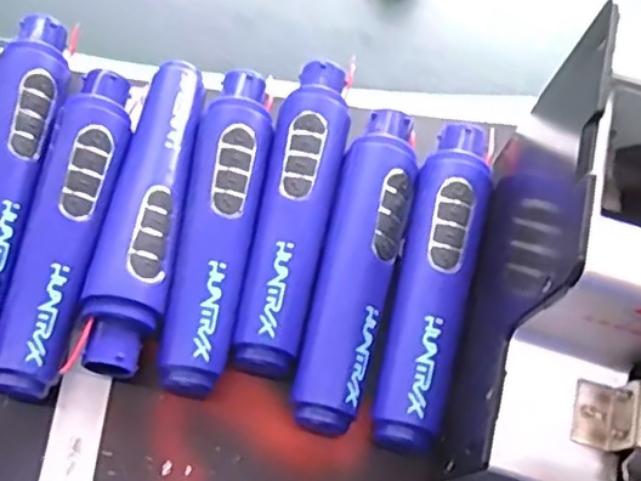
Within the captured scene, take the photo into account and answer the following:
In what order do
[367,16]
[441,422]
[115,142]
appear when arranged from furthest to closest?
[367,16], [115,142], [441,422]

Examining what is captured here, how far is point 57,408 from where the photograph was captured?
34.3 centimetres

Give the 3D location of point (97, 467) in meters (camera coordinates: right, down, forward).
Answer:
(-0.104, 0.106, 0.337)

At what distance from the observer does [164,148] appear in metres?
0.377

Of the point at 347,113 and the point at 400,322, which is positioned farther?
the point at 347,113

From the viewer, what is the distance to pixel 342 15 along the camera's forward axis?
497mm

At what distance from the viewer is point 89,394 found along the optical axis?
350 mm

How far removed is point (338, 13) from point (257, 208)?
191 millimetres

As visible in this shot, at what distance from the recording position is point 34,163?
14.33 inches

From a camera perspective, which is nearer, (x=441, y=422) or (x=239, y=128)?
(x=441, y=422)

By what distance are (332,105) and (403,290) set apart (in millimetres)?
110

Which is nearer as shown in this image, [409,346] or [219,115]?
[409,346]

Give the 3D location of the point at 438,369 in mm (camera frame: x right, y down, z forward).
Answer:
(55, 60, 343)

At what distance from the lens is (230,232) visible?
0.359m

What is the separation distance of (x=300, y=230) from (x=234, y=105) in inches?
3.18

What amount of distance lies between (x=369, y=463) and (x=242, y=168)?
159 mm

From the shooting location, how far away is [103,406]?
1.148ft

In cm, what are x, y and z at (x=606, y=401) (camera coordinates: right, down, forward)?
(11.3, 6.3, 29.6)

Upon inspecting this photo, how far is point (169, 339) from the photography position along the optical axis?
1.111 feet

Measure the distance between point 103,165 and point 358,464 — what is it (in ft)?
0.639

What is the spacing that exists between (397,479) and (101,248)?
0.593ft

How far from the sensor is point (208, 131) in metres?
0.381

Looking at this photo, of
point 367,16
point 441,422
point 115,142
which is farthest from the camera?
point 367,16
